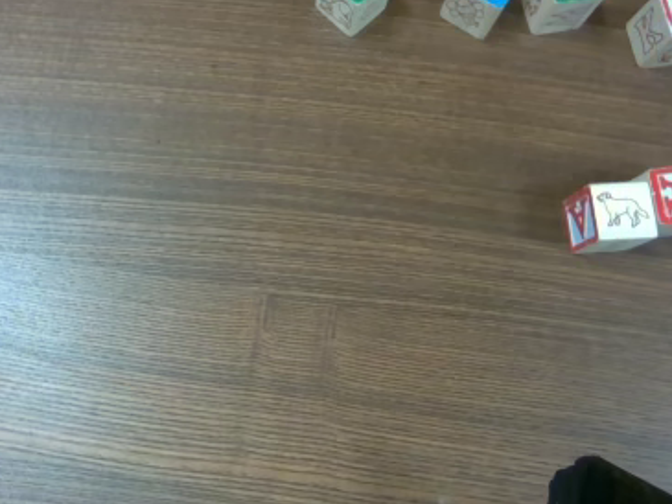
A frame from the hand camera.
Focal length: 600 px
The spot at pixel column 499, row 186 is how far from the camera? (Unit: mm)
Roughly 336 millimeters.
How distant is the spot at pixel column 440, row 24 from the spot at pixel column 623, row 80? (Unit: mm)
Roughly 108 millimeters.
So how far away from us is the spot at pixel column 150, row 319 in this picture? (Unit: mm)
Roughly 301 millimeters.
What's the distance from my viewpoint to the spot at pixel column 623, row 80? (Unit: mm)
Roughly 359 millimeters.
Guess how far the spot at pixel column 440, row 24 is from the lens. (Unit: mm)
Roughly 357 millimeters.
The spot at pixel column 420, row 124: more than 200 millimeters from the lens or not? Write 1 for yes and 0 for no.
1
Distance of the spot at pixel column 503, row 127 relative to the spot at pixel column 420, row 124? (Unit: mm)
Roughly 46 millimeters.
